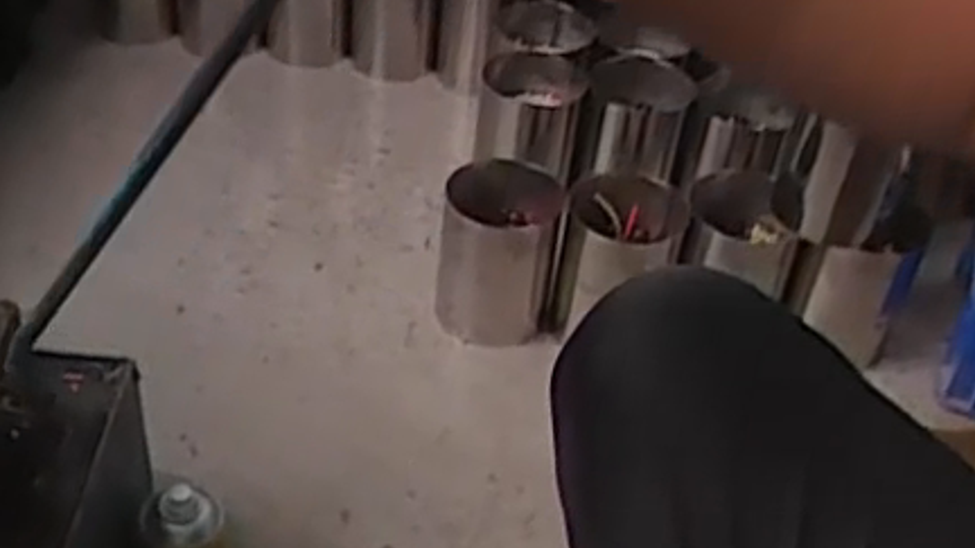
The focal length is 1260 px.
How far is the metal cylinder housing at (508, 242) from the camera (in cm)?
133.6
